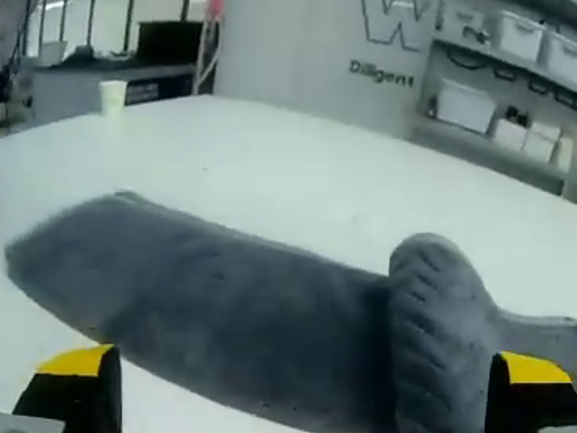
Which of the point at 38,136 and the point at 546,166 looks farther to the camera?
the point at 546,166

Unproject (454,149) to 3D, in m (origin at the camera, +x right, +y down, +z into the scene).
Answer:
(1.238, -0.496, 2.229)

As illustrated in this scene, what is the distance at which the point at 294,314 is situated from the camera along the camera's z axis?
240 mm

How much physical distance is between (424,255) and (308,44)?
103.58 inches

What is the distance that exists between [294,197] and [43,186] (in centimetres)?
35.1

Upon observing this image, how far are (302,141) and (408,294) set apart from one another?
557 mm

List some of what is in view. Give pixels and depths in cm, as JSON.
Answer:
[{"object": "thick hump", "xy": [446, 339], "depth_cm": 17.4}]

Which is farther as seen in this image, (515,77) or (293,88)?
(293,88)

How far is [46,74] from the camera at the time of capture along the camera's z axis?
1.996m

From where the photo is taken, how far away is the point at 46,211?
30.9 cm

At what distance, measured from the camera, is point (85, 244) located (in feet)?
0.864

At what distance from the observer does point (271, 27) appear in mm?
2432

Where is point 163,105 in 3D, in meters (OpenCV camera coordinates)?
(-0.364, -0.319, 0.877)

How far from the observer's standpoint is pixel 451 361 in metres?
0.158

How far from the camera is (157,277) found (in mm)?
249

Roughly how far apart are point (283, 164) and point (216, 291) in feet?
1.125

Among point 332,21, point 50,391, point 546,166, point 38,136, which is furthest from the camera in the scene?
point 332,21

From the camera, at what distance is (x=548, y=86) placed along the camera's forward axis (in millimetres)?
1830
